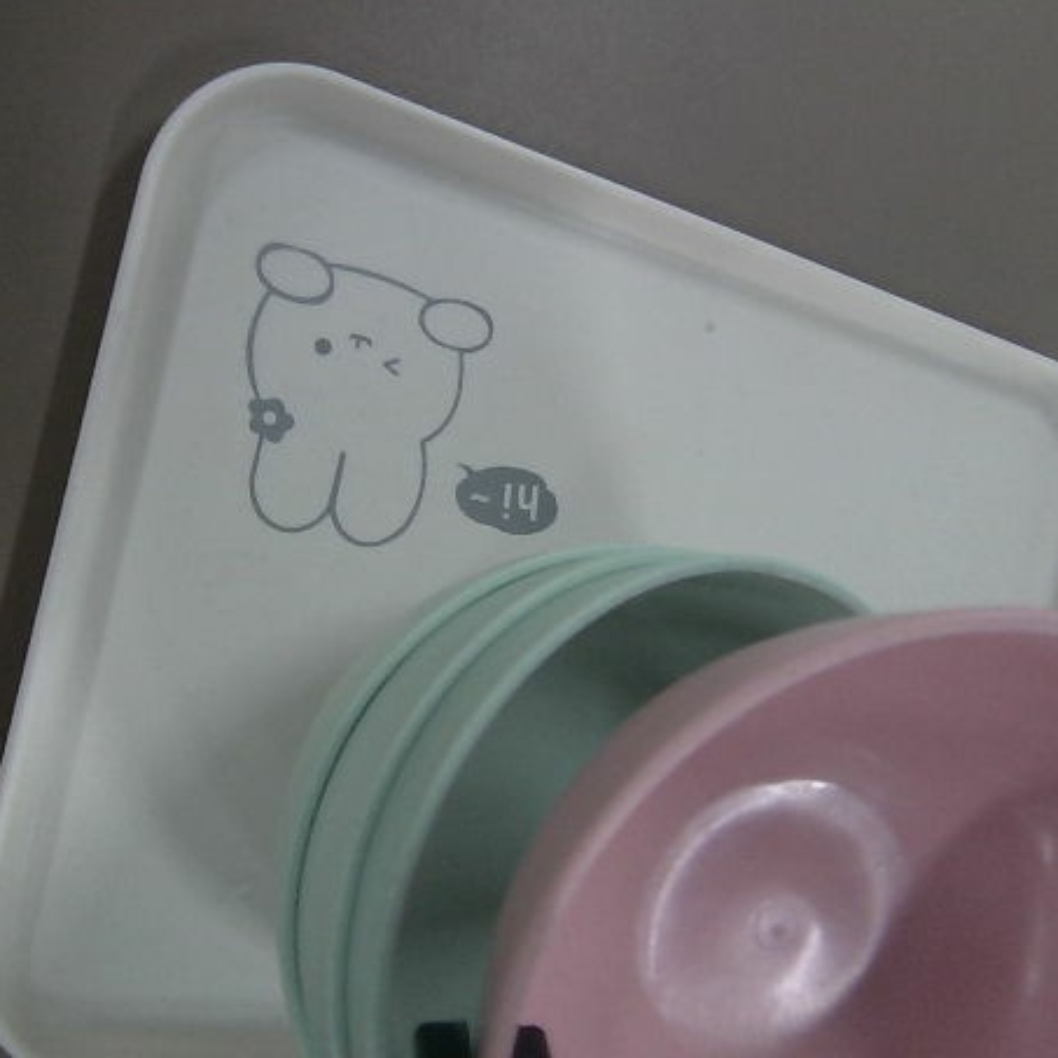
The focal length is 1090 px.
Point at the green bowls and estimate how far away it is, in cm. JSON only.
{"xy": [430, 776], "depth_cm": 16.4}
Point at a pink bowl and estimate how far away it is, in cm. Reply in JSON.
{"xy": [851, 846], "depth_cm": 21.7}
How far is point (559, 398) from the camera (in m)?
0.273
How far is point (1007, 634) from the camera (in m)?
0.180
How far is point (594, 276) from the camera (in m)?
0.275
